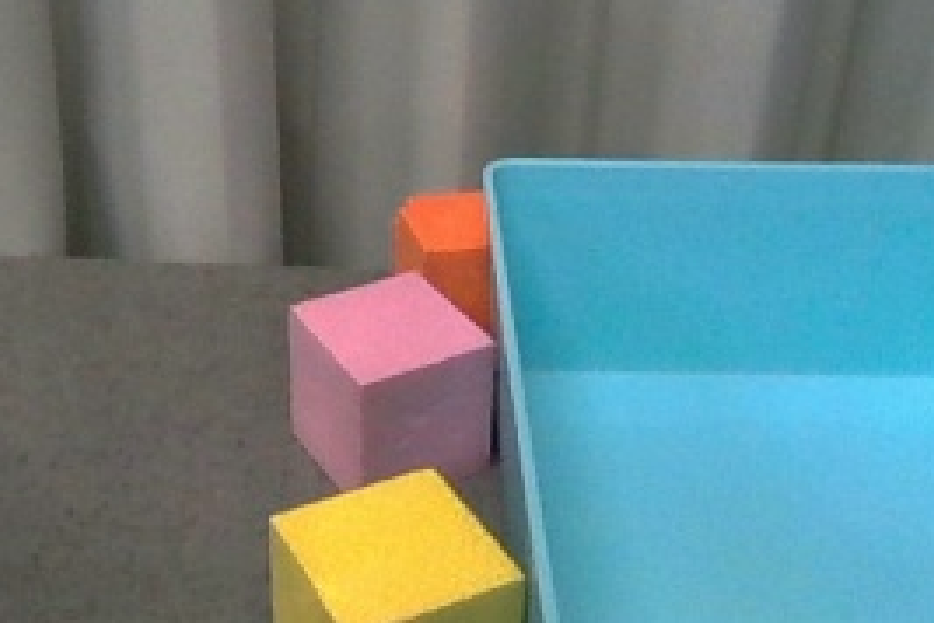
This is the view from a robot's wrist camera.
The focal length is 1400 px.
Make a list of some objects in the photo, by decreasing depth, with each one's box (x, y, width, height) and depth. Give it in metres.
orange cube: [392, 189, 105, 143], 0.604 m
pink cube: [290, 273, 207, 217], 0.515 m

